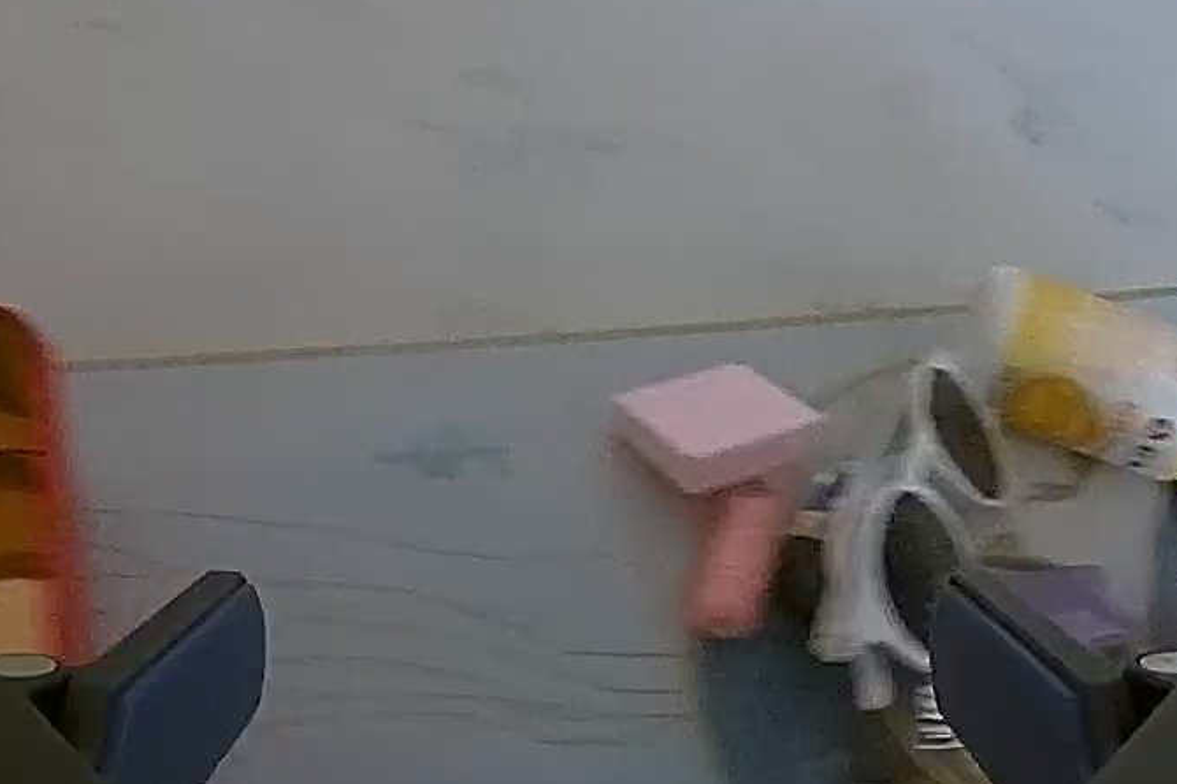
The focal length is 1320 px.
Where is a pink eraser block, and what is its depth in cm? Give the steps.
Pixel: (715, 428)
Opposite edges: (640, 451), (804, 404)
Apparent size = √((804 − 640)² + (451 − 404)²) = 171 px
Physical size ≈ 4.6 cm
Distance from the camera = focal length × physical size ÷ apparent size = 1320 × 4.6 ÷ 171 = 35.5 cm
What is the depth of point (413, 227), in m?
0.413
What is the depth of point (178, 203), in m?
0.402
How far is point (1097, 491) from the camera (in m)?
0.374
